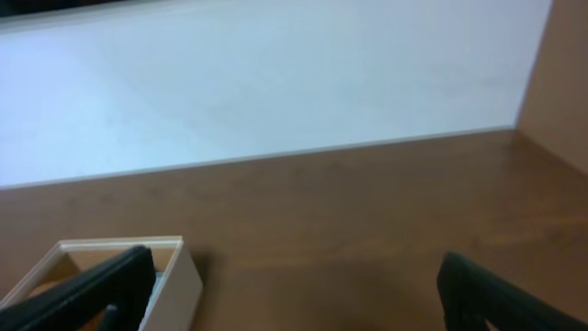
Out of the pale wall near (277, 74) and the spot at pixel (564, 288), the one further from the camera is the pale wall near (277, 74).
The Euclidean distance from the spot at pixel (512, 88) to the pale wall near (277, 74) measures 0.544 m.
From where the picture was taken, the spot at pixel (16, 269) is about 0.524 m away.
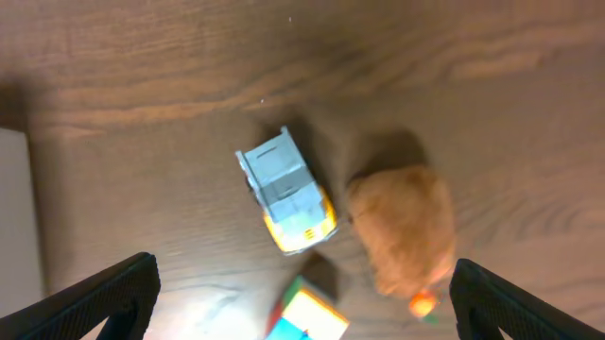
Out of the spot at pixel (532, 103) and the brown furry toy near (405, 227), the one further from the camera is the spot at pixel (532, 103).
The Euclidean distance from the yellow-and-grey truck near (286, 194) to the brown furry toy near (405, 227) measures 0.095 m.
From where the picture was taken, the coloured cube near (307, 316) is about 0.251 m away.
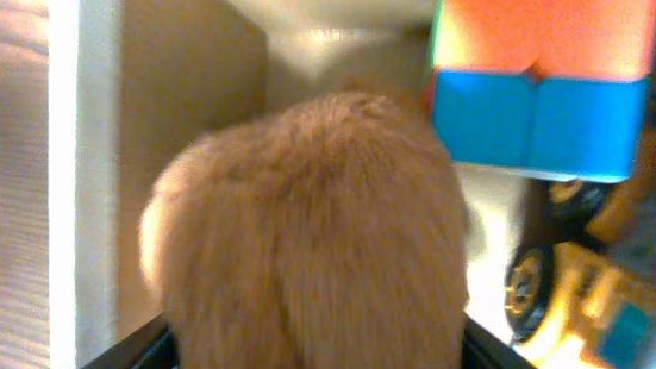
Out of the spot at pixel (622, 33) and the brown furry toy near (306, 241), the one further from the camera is the spot at pixel (622, 33).
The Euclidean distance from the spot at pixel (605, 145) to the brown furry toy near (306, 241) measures 0.080 m.
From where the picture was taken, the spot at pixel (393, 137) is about 0.085 m away.
